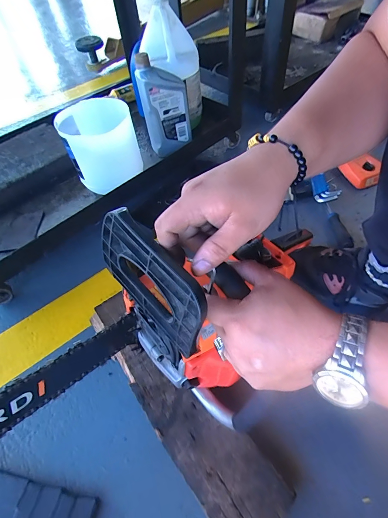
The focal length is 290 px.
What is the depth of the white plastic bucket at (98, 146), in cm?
65.7
